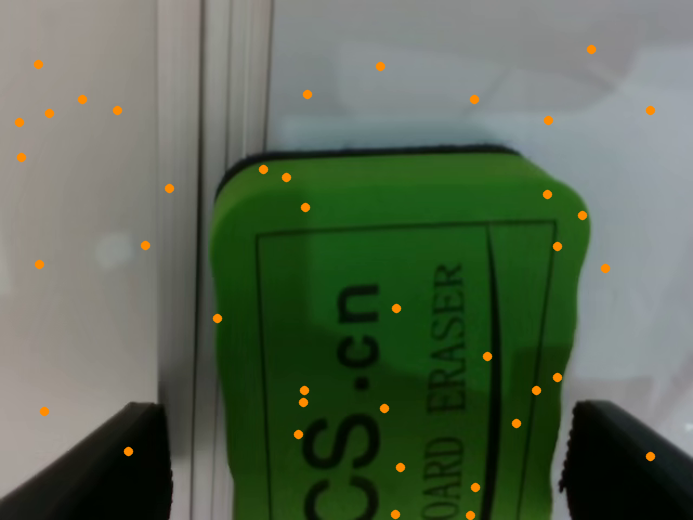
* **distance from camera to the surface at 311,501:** 11 cm.
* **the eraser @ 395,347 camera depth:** 10 cm.
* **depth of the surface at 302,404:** 11 cm.
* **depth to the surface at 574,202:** 10 cm.
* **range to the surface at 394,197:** 10 cm.
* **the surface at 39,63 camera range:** 10 cm.
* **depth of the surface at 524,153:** 11 cm.
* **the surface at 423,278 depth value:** 10 cm.
